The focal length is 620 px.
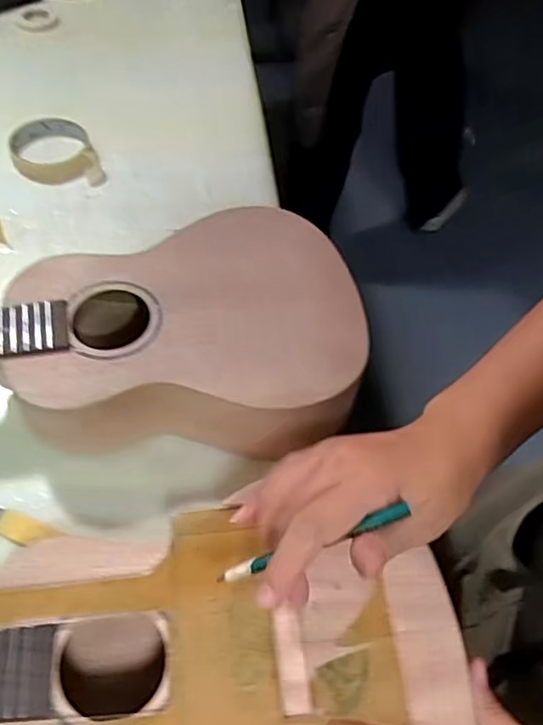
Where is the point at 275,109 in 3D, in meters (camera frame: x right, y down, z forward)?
(0.005, -0.470, 1.215)

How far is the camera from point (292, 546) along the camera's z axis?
0.272 m

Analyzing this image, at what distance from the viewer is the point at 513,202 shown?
1712mm

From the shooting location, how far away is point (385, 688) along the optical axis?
12.30 inches

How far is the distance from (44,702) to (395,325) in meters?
1.424

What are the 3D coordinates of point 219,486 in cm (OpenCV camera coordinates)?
(-3.9, 9.4, 45.7)

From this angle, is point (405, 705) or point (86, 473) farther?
point (86, 473)

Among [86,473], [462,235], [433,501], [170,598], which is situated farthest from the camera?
[462,235]

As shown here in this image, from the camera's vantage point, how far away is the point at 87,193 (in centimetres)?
64.3

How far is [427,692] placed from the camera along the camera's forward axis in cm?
31.1

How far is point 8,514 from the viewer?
43.1 cm

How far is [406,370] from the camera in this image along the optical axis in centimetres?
165.6

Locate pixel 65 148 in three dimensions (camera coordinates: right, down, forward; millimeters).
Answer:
(-225, -230, 685)

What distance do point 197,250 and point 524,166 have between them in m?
1.410

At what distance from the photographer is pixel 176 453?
1.549ft

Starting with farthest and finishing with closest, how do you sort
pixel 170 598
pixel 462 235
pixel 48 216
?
pixel 462 235 → pixel 48 216 → pixel 170 598

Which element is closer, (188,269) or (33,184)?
(188,269)

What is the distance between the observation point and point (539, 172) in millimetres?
1664

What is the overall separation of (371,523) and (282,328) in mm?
216

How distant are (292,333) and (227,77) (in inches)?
18.10

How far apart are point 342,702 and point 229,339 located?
0.253 metres
